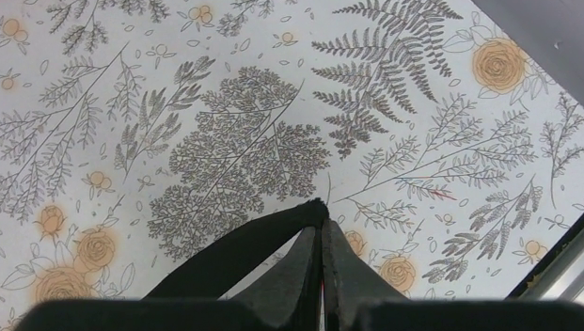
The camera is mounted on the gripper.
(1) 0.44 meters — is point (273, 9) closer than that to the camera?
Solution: yep
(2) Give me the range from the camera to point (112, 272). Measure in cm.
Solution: 30.3 centimeters
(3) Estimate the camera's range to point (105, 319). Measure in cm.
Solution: 3.4 centimeters
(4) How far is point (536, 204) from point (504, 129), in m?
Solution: 0.061 meters
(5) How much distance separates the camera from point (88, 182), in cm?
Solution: 30.9 centimeters
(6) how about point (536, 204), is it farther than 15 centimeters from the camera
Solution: yep
